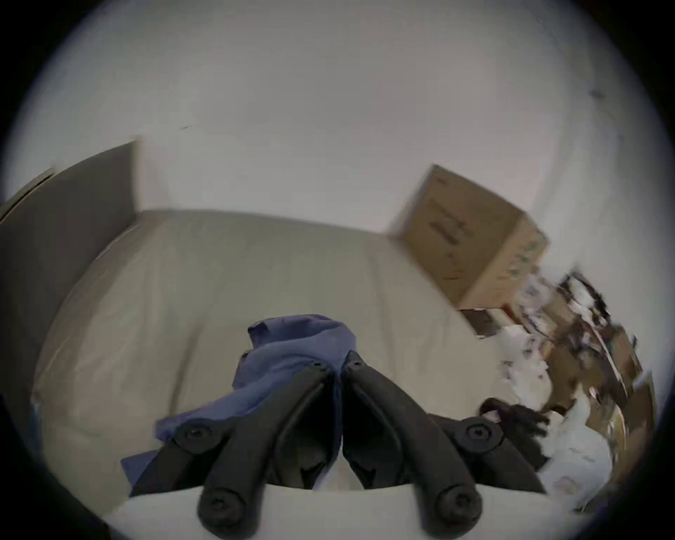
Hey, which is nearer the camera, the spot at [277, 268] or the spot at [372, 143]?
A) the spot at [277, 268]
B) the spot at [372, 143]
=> A
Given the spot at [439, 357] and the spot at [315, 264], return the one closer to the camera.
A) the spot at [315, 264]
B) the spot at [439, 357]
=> B
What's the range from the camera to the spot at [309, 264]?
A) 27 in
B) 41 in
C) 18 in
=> A
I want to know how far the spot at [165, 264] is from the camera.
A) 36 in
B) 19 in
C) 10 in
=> B
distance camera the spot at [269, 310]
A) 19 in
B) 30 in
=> A
